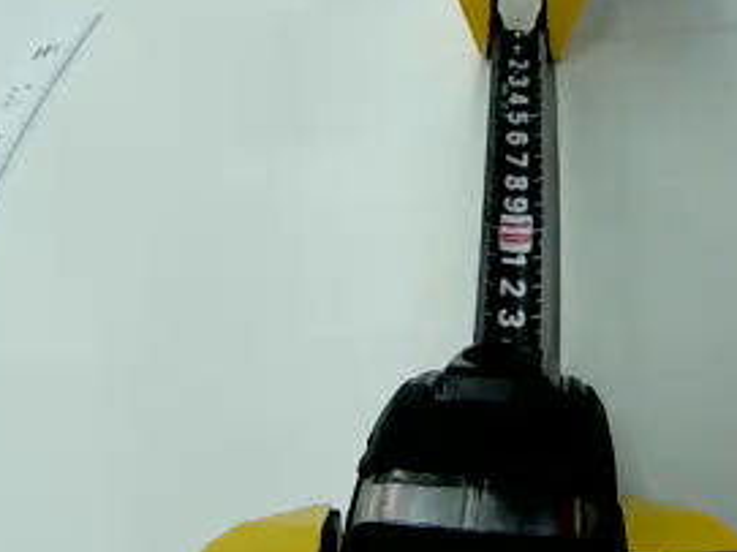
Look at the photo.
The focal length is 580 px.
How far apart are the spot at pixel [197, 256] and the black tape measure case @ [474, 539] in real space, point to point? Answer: 16 cm
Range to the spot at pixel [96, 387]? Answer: 20 cm
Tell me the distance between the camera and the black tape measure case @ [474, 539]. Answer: 8 cm
